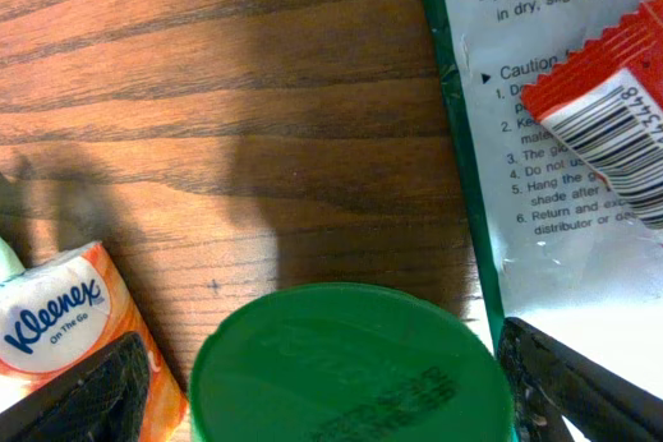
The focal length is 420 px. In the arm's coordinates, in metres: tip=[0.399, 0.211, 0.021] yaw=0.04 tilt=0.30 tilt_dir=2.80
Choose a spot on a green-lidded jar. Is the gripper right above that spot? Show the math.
Green-lidded jar: at (349, 365)
Spot straight below the gripper: (311, 362)
Offset right in the picture ≈ 0.010 m
Offset up in the picture ≈ 0.011 m
Picture right, in the arm's axes = (cos(yaw), sin(yaw)) = (cos(0.04), sin(0.04)) = (0.999, 0.040)
Picture up, in the arm's axes = (-sin(yaw), cos(yaw)) = (-0.040, 0.999)
Move = offset right × picture right + offset up × picture up = 0.010 × (0.999, 0.040) + 0.011 × (-0.040, 0.999) = (0.010, 0.011) m
Target = tip + move = (0.399, 0.211) + (0.010, 0.011) = (0.409, 0.222) m
Length of the move = √(0.010² + 0.011²) = 0.015 m
Lined up (within 0.02 m)? 0.015 < 0.02, so yes
